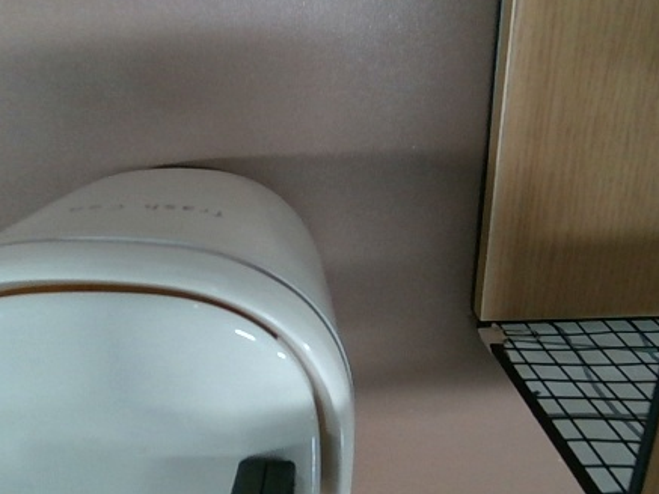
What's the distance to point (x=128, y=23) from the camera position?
24.4 centimetres

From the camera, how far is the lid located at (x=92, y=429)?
14.5 centimetres

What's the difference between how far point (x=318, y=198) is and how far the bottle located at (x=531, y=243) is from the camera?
not in frame

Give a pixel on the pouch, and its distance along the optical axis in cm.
not in this picture

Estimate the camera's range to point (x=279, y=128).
26.2 centimetres

